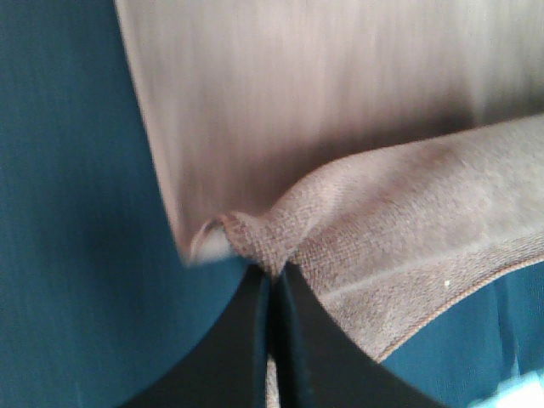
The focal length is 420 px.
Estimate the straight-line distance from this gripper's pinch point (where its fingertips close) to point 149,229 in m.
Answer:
0.098

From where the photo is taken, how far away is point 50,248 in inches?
7.44

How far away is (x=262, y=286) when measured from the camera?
10.1 cm

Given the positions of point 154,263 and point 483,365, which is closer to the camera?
point 154,263

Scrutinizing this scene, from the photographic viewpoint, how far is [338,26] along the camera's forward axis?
213 mm

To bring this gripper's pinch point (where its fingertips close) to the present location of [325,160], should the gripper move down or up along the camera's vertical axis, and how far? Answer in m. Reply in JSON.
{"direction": "up", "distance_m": 0.045}

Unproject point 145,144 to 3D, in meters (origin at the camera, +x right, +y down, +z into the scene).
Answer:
(-0.058, -0.019, 0.195)

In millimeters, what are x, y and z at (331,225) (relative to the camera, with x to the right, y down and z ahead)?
(24, 16, 164)

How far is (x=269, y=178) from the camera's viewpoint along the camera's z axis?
0.210m

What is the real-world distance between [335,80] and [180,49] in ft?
0.255

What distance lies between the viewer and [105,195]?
192mm

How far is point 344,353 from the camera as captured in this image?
75 millimetres

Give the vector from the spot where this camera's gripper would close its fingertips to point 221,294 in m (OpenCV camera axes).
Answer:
(-0.025, 0.024, 0.093)

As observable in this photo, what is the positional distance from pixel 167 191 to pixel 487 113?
0.602 ft

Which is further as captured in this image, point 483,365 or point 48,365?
point 483,365

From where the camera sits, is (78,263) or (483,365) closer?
(78,263)

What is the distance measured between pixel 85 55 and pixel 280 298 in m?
0.144

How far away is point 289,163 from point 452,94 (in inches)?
4.00

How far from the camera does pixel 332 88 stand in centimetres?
21.5

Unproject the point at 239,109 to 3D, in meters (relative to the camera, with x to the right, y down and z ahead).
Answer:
(-0.015, -0.037, 0.203)

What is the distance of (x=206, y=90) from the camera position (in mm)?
199

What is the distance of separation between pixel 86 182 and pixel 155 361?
3.69 inches

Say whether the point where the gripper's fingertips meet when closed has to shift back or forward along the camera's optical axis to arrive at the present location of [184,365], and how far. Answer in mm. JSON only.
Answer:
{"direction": "back", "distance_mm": 50}

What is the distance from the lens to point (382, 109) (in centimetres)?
22.3

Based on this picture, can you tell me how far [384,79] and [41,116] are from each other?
0.543 feet
